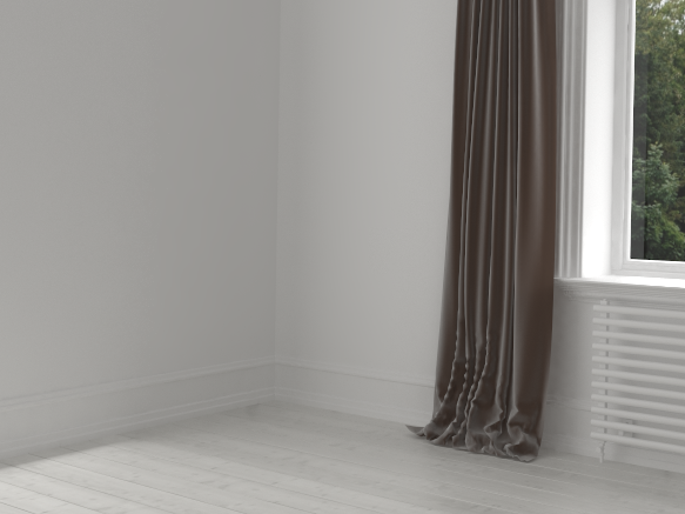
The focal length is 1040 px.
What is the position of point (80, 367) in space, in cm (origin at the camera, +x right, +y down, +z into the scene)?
(-103, 43, 409)

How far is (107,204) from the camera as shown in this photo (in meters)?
4.15

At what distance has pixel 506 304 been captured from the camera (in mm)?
4106

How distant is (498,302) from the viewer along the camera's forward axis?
4.17 meters

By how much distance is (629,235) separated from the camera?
4.33 meters

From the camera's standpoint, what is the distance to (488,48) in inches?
164

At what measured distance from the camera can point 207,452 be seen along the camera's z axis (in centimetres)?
398

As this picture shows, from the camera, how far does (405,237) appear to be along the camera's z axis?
456 cm

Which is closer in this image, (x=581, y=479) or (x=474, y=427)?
(x=581, y=479)

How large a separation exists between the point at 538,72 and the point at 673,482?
1.58 meters

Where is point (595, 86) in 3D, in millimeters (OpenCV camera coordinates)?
(1001, -676, 4148)

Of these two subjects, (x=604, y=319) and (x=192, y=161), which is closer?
(x=604, y=319)

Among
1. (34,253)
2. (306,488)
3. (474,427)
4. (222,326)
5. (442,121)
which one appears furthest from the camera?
(222,326)

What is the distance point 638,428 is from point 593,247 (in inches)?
29.4

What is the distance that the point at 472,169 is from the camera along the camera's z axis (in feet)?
13.7

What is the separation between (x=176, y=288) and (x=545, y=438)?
65.1 inches

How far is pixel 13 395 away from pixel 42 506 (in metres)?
0.72

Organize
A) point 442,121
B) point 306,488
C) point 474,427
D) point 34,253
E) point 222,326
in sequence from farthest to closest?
point 222,326, point 442,121, point 474,427, point 34,253, point 306,488

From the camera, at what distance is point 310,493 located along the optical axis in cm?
347

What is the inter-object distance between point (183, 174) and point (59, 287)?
0.80 m

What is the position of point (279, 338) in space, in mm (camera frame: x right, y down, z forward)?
(-306, 389, 5023)

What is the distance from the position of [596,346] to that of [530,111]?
0.93 metres

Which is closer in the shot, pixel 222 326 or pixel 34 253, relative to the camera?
pixel 34 253
